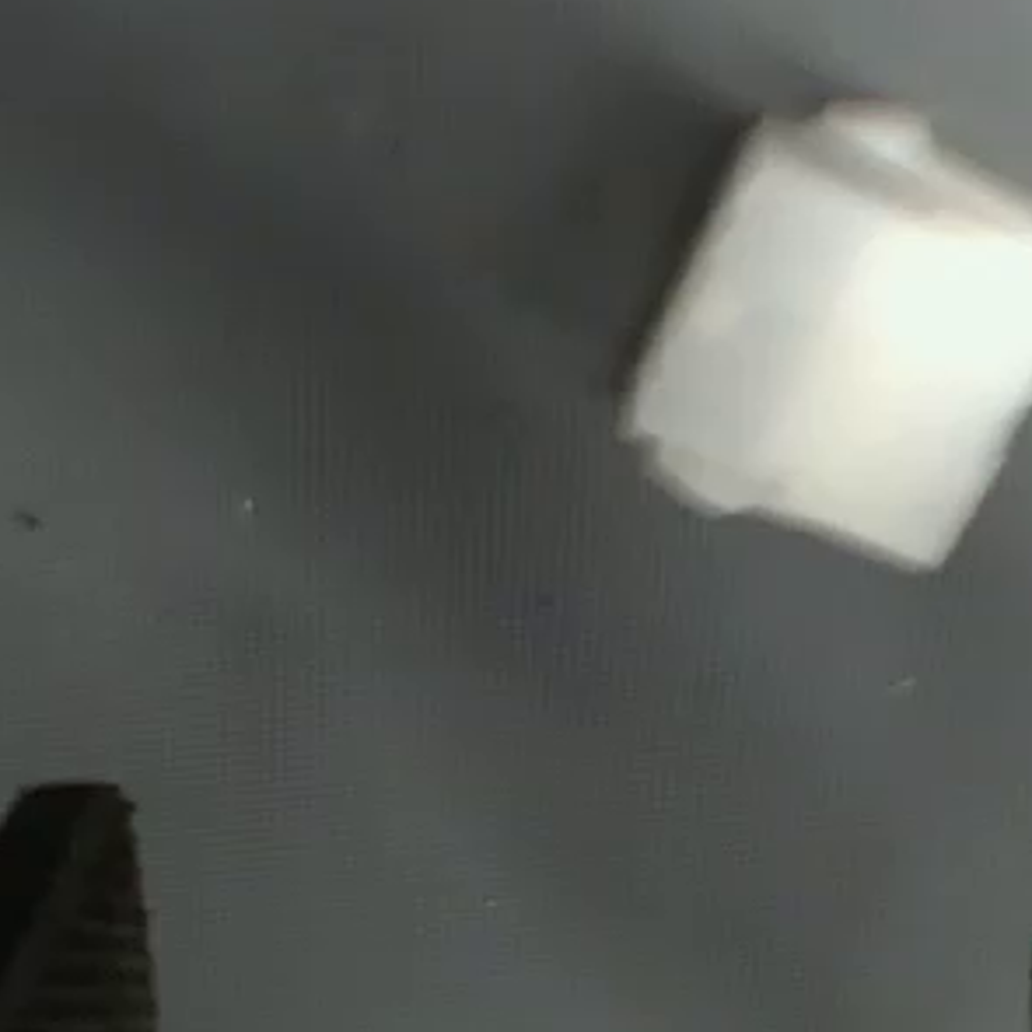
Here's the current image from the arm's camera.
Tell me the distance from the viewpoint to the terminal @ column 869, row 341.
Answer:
Approx. 14.6cm
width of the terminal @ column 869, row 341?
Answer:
Approx. 2.7cm
